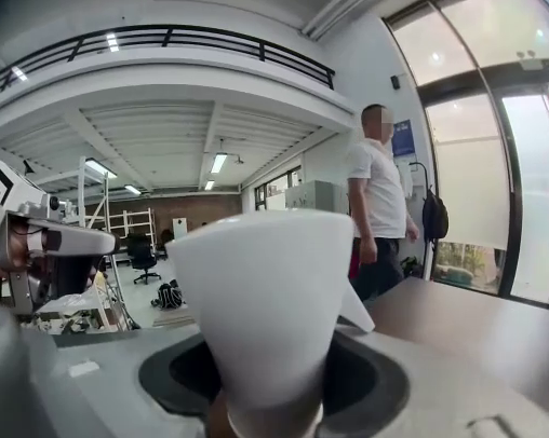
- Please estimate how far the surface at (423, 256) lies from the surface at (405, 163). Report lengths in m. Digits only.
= 1.017
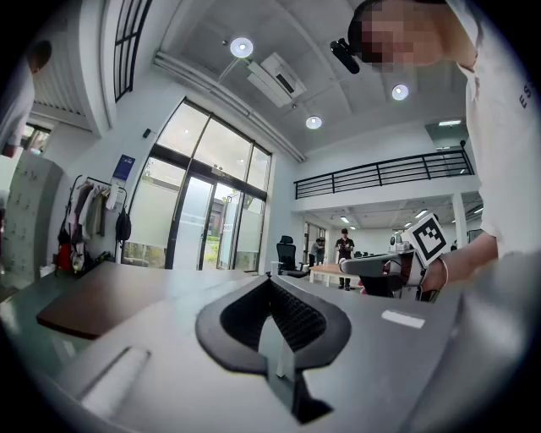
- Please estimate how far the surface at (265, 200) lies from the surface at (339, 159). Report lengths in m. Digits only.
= 2.998
